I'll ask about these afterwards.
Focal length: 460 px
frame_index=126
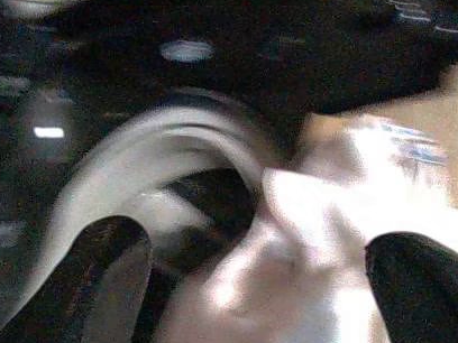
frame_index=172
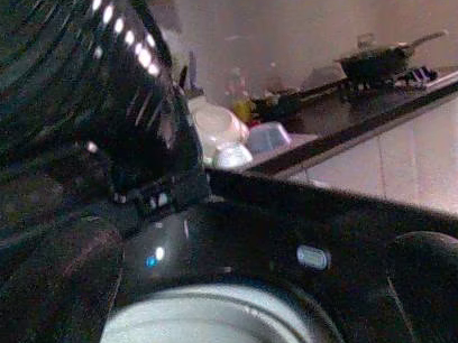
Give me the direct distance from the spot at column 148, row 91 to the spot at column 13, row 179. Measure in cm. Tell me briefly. Estimated: 15.4 centimetres.
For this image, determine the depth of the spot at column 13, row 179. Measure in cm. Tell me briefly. Looks like 41.9 centimetres.
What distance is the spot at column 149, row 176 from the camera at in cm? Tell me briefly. Maybe 49.5 centimetres.
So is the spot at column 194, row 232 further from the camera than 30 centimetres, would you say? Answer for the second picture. yep
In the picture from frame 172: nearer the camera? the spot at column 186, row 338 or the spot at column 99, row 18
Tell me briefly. The spot at column 99, row 18 is in front.
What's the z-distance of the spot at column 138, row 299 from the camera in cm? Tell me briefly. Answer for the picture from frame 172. 54.1 centimetres from the camera.
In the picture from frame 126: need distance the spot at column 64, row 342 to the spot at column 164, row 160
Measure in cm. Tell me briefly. 49.6 centimetres or so.
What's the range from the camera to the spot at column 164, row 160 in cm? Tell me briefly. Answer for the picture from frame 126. About 55.3 centimetres.
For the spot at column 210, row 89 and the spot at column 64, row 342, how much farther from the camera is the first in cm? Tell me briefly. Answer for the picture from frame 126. Depth difference is 42.3 centimetres.
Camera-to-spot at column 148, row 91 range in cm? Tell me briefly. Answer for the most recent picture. Its depth is about 46.2 centimetres.
